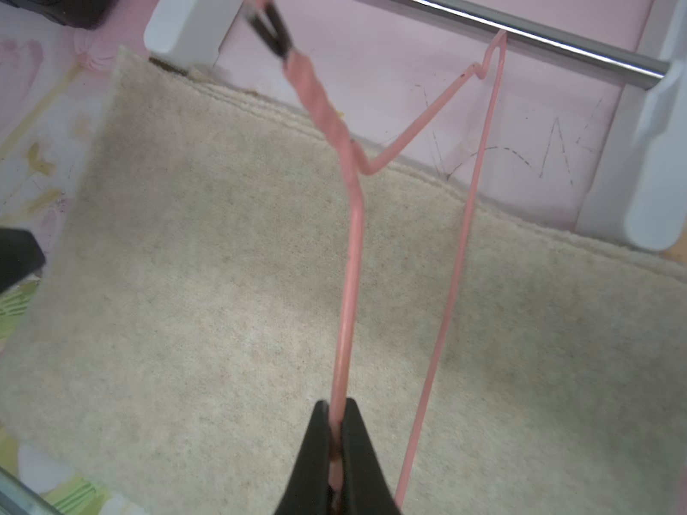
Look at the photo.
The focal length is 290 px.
- How much distance separates the camera from point 652,149? [inches] A rough figure will do.
= 8
- Estimate depth: point 19,342. [inches] A rough figure will do.
= 9
- Between point 576,183 and point 232,413, which is nearer the lens?
= point 232,413
